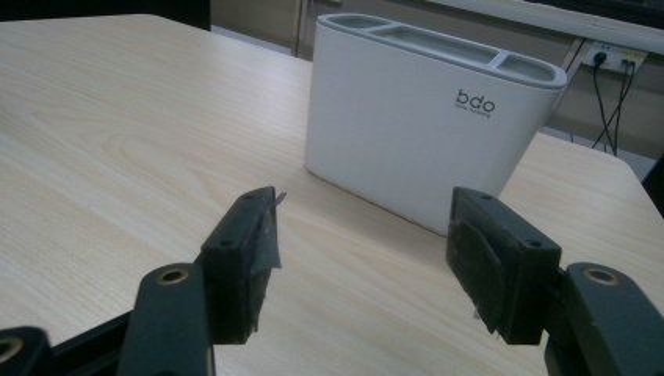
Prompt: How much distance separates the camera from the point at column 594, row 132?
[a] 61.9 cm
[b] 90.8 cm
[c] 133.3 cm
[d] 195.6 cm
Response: [c] 133.3 cm

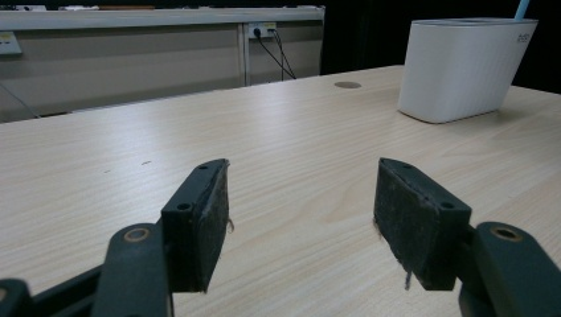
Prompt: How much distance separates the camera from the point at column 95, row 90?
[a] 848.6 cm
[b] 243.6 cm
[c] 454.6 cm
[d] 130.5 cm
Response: [d] 130.5 cm

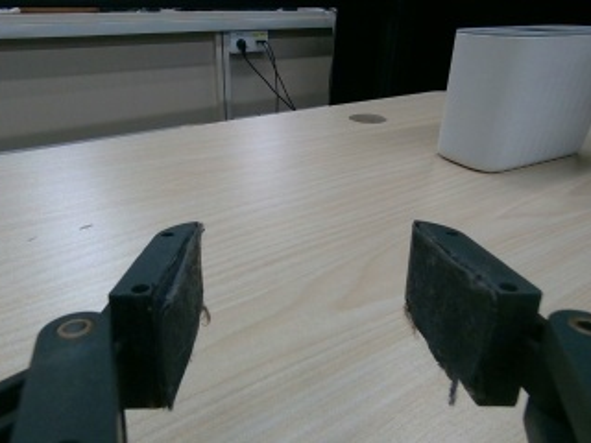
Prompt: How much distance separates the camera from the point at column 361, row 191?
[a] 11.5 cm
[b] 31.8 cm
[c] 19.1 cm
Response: [b] 31.8 cm

